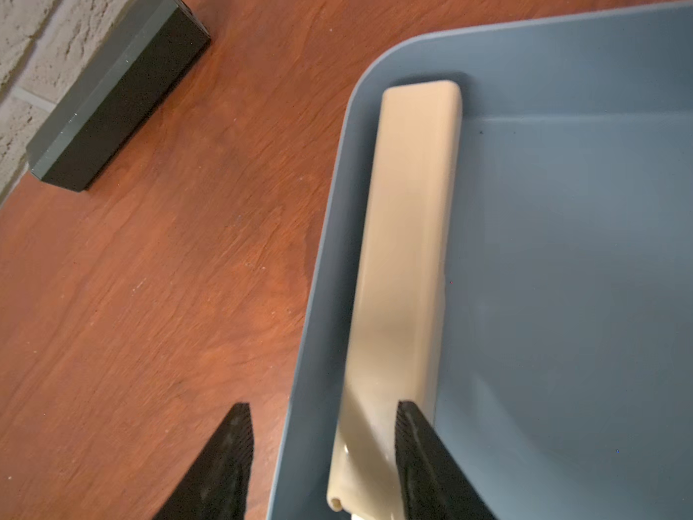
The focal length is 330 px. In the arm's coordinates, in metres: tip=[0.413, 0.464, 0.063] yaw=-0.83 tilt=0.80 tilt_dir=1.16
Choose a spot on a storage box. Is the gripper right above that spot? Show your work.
Storage box: pixel (637, 276)
Where the gripper would land: (348, 416)
Gap right in the image ≈ 0.090 m
Gap up in the image ≈ 0.042 m
Image right, in the arm's axes = (cos(yaw), sin(yaw)) = (cos(-0.83), sin(-0.83)) = (0.675, -0.738)
Image up, in the arm's axes = (-sin(yaw), cos(yaw)) = (0.738, 0.675)
Move = gap right * image right + gap up * image up = 0.090 * (0.675, -0.738) + 0.042 * (0.738, 0.675) = (0.092, -0.038) m
New position = tip + move = (0.413, 0.464) + (0.092, -0.038) = (0.505, 0.426) m
Length of the move = sqrt(0.092^2 + (-0.038)^2) = 0.100 m
Lined up (within 0.02 m)? 0.100 >= 0.02, so no
